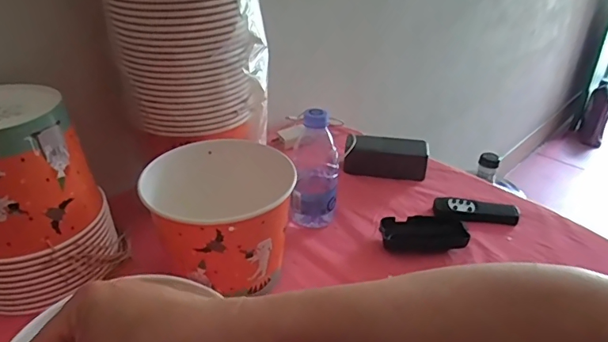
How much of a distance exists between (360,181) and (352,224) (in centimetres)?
10.8

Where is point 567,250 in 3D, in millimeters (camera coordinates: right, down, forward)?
(341, 103, 614)

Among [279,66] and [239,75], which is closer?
[239,75]

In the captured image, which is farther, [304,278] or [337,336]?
[304,278]

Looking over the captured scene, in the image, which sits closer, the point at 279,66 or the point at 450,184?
the point at 450,184

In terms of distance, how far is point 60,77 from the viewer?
2.443 ft

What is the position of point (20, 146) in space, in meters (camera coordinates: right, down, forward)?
(-0.265, -0.023, 0.444)

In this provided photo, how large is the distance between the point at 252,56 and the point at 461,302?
0.399 meters

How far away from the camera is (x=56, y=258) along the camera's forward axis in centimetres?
49.1

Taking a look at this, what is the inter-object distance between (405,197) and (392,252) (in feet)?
0.428

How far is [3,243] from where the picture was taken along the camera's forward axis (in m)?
0.469

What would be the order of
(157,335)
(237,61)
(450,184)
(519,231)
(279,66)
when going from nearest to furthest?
(157,335)
(237,61)
(519,231)
(450,184)
(279,66)

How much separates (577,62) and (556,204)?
765mm

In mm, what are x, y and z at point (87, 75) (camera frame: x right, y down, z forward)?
(-345, -152, 754)

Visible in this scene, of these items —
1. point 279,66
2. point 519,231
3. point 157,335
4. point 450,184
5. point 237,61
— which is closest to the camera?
point 157,335

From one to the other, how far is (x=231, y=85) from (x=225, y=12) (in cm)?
8.6

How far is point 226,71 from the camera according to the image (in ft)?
1.826

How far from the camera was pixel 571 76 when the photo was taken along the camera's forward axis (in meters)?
2.000

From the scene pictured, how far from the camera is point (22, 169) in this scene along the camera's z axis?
0.452 meters

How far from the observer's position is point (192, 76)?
55.8cm

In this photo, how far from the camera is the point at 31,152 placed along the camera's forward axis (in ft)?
1.485

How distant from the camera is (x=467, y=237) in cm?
59.7

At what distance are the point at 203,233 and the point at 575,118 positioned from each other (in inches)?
89.97
